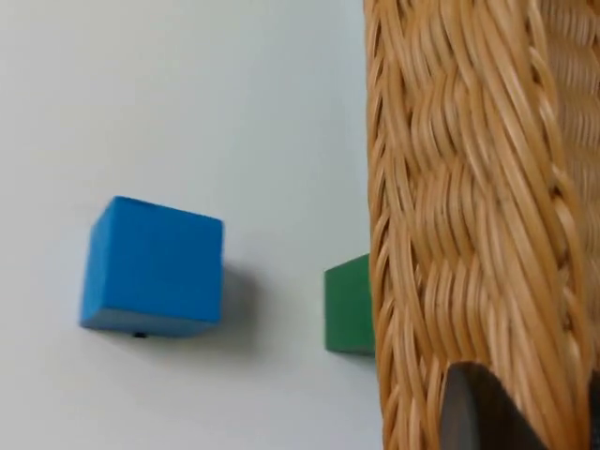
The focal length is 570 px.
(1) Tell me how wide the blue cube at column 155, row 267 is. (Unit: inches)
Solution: 2.5 in.
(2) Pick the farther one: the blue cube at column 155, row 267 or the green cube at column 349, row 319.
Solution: The green cube.
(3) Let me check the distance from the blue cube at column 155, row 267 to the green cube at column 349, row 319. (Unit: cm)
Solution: 11.7 cm.
